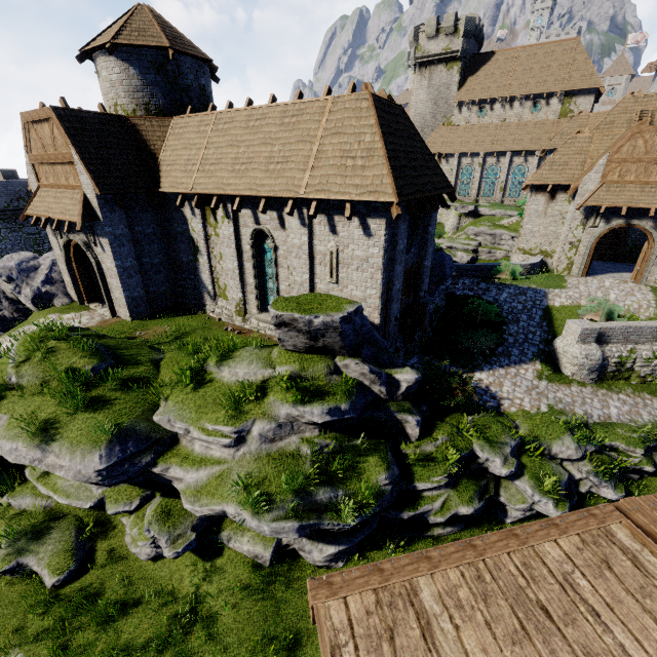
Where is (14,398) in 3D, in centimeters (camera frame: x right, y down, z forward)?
(-952, 214, 998)

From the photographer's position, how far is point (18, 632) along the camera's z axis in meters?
8.44

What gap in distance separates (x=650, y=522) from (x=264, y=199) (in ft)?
43.1

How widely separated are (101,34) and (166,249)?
10.4 m

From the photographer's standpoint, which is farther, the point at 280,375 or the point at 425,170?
the point at 425,170

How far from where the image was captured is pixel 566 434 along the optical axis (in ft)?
39.9

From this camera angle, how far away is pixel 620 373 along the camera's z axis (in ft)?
54.1

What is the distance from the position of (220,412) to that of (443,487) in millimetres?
7151

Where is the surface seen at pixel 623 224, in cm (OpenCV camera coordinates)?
(1887, -666, 2100)

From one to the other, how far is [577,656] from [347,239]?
10.7 metres

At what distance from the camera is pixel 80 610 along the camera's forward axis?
28.3 ft

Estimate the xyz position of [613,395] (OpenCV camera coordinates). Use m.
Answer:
(13.74, 3.24, 15.84)

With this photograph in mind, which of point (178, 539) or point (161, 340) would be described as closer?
point (178, 539)

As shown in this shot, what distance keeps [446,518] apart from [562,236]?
24.4 m

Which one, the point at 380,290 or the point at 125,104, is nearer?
the point at 380,290

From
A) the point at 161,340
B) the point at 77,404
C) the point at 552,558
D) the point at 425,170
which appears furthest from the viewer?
the point at 161,340

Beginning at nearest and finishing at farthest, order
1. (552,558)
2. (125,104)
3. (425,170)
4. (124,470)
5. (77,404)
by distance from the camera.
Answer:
(552,558), (124,470), (77,404), (425,170), (125,104)

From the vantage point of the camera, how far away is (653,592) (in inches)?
173

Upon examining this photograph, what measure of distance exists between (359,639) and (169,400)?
26.5ft

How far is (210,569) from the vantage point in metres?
9.38

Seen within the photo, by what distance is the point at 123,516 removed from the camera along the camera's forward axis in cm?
1059

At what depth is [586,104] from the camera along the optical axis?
120ft

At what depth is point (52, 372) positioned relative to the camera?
10375 mm
